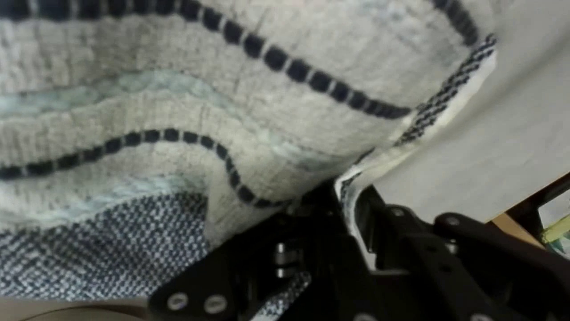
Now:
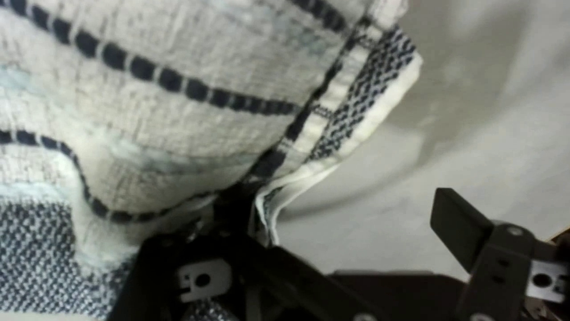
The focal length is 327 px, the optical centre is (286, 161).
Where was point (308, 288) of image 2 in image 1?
on the gripper
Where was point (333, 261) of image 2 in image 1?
hidden
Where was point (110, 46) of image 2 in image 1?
moved
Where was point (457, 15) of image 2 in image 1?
out of view
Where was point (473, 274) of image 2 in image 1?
on the gripper
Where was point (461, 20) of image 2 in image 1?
out of view
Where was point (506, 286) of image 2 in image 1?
on the gripper
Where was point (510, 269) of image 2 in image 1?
on the gripper
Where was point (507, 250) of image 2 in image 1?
on the gripper
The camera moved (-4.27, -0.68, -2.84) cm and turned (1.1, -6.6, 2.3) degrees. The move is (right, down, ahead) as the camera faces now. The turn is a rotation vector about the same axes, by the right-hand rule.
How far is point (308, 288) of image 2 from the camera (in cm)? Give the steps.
In image 1: it moves with the camera, so can't triangulate
Depth: about 8.1 cm
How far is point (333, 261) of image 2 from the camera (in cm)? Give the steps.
In image 1: hidden, so can't triangulate
Depth: about 23.4 cm
